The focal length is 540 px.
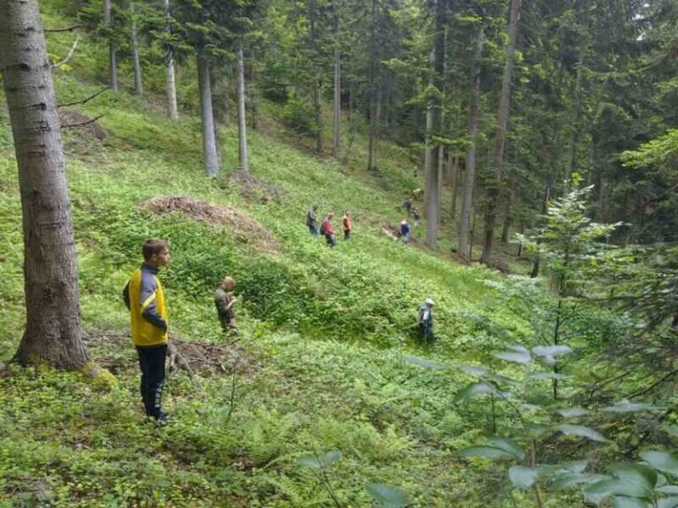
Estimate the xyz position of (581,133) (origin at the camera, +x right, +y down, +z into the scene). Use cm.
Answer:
(1037, -516, 2300)

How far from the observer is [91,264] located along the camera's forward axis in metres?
10.8

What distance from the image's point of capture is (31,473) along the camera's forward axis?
149 inches

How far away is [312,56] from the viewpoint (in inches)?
1474

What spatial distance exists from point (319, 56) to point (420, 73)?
1619 centimetres

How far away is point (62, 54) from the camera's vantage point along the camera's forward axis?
98.9 ft

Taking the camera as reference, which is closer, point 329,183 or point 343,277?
point 343,277

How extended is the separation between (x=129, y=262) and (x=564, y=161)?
79.3 feet

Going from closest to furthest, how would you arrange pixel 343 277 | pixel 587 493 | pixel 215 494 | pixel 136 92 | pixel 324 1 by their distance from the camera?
pixel 587 493, pixel 215 494, pixel 343 277, pixel 136 92, pixel 324 1

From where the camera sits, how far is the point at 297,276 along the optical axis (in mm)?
12625

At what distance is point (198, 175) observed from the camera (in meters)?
20.9

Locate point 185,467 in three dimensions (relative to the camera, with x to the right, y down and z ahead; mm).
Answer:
(-1253, 1751, 4395)

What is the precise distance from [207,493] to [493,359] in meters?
4.77

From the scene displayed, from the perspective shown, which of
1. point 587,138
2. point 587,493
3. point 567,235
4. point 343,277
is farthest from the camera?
point 587,138

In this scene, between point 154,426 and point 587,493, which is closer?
point 587,493

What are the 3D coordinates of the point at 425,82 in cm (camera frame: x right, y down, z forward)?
(439, -875, 2739)

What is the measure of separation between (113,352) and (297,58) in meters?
35.0

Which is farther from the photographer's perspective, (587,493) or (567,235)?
(567,235)

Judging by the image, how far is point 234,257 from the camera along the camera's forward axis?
1250cm

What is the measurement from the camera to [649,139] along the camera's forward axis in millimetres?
20391

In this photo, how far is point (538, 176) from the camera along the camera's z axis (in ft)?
93.1

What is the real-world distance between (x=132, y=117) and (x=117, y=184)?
10881 millimetres

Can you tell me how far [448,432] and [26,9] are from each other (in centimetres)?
625
